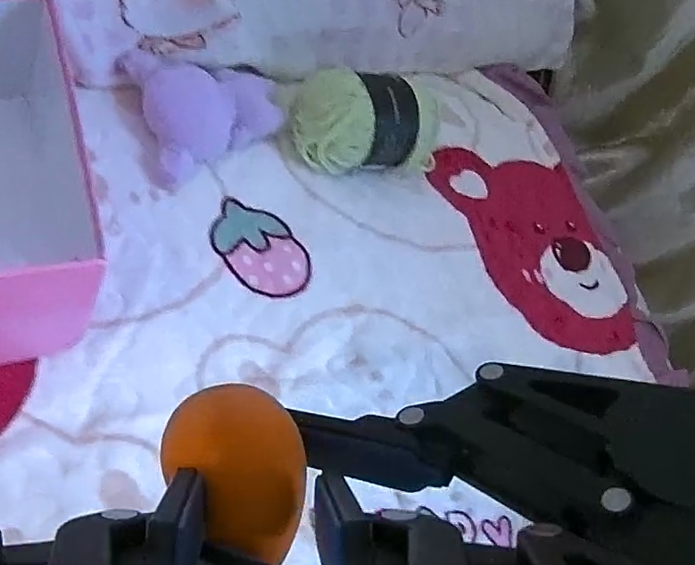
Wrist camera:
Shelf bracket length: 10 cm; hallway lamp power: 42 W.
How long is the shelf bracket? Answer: 10 cm
Of point (288, 13) and the orange egg-shaped sponge at (240, 445), which is a longer way from the camera? Answer: I think point (288, 13).
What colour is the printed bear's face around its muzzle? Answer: Red
Relative to the camera, is point (129, 532) farther off than point (550, 456)? Answer: no
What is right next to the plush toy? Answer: A ball of yarn is next to the plush toy.
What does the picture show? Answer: A black gripper is at an orange egg-shaped object above a white bear-and-strawberry patterned blanket, with a purple plush toy, a ball of yarn and a pink-edged box nearby.
Range to point (467, 350)? Answer: I'd say 49.5 cm.
Which of the purple plush toy at (195, 111) and point (614, 47) is at the greater distance from the camera? Answer: Point (614, 47) is farther.
